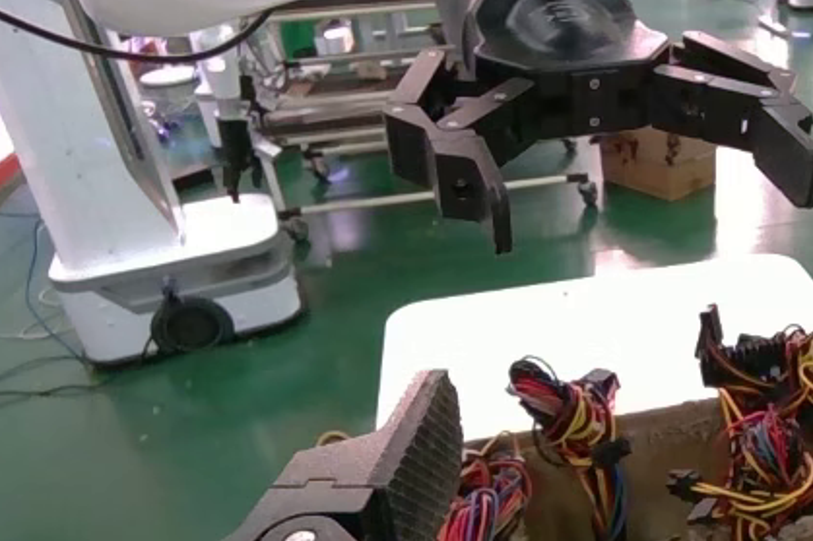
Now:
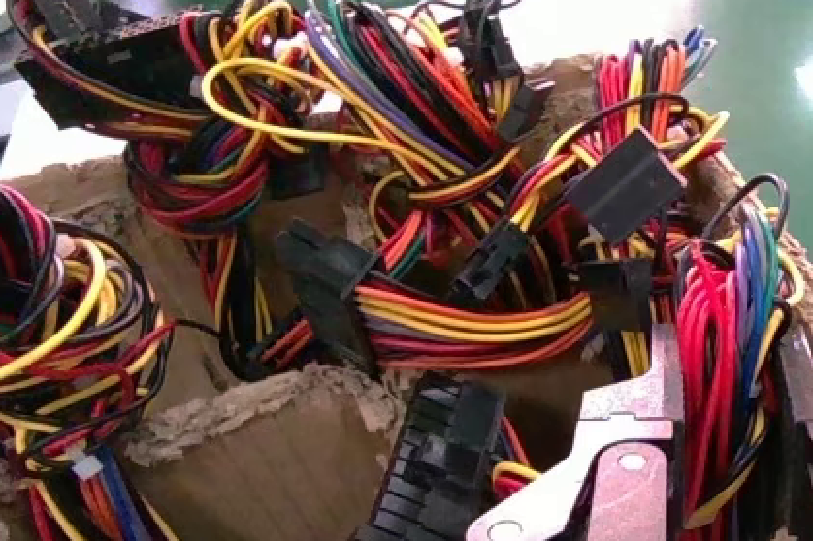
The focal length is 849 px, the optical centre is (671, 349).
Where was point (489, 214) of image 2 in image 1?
out of view
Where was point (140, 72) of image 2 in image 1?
[750, 363]
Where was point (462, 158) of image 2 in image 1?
out of view
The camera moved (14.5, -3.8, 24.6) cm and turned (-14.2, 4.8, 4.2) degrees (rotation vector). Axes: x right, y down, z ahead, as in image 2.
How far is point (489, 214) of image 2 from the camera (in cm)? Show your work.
Same point in image 1: out of view, so can't triangulate
Depth ~ 24.5 cm
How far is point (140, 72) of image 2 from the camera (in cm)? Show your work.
Same point in image 1: (750, 363)
Lens distortion: small
With the camera's turn undone = (750, 363) rotated by (14.2, -4.8, -4.2) degrees = (672, 146)
Shift in x = 672 - 140 = 532 px
Pixels from centre = 672 - 671 = 1 px
Depth = (focal length * move right - pixels from centre * move ahead) / shift = (849 * 14.5 - 1 * 24.6) / 532 = (12310.5 - 24.6) / 532 = 12285.9 / 532 = 23.1 cm
